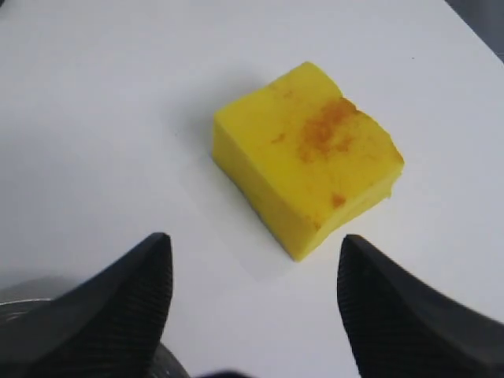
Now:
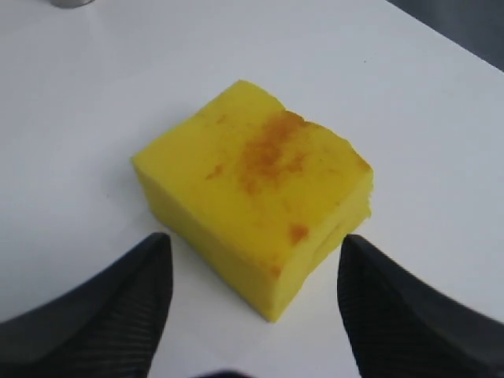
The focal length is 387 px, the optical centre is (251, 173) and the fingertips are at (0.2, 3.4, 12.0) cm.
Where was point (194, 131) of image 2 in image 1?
[265, 101]
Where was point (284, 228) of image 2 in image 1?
[327, 195]
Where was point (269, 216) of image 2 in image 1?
[317, 183]
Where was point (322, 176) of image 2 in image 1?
[363, 159]
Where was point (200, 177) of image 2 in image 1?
[266, 140]
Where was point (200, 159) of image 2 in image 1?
[268, 125]
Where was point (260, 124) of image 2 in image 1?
[319, 105]
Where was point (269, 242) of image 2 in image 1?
[315, 203]
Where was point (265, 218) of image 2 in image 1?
[314, 184]
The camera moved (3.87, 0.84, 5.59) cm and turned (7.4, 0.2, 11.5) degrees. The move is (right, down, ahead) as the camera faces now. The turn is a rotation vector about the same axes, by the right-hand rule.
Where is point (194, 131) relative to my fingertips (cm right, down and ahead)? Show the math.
Match in image 1: (265, 101)
Lens distortion: small
Corrected for the turn = (265, 101) rotated by (-7.4, -0.2, -11.5) degrees = (254, 150)
Disparity in x = 254 - 194 = 60 px
Pixels from centre = 254 - 251 = 3 px
Depth = (focal length * move right - pixels from centre * move ahead) / disparity = (387 * 3.87 - 3 * 5.59) / 60 = (1497.69 - 16.77) / 60 = 1480.92 / 60 = 24.7 cm
Right of the camera = (x - centre x) * depth / focal length = (194 - 251) * 24.7 / 387 = -3.6 cm
Down from the camera = (y - centre y) * depth / focal length = (131 - 173) * 24.7 / 387 = -2.7 cm
Offset = (right, down, depth) - fingertips = (-3.6, -2.7, 24.7) - (0.2, 3.4, 12.0) = (-3.8, -6.1, 12.7) cm
Between the fingers? no
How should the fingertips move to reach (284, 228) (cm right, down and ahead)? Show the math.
Match in image 1: (327, 195)
Lens distortion: small
Corrected for the turn = (327, 195) rotated by (-7.4, -0.2, -11.5) degrees = (335, 230)
Disparity in x = 335 - 284 = 51 px
Pixels from centre = 335 - 251 = 84 px
Depth = (focal length * move right - pixels from centre * move ahead) / disparity = (387 * 3.87 - 84 * 5.59) / 51 = (1497.69 - 469.56) / 51 = 1028.13 / 51 = 20.2 cm
Right of the camera = (x - centre x) * depth / focal length = (284 - 251) * 20.2 / 387 = 1.7 cm
Down from the camera = (y - centre y) * depth / focal length = (228 - 173) * 20.2 / 387 = 2.9 cm
Offset = (right, down, depth) - fingertips = (1.7, 2.9, 20.2) - (0.2, 3.4, 12.0) = (1.5, -0.5, 8.2) cm
Between the fingers? no
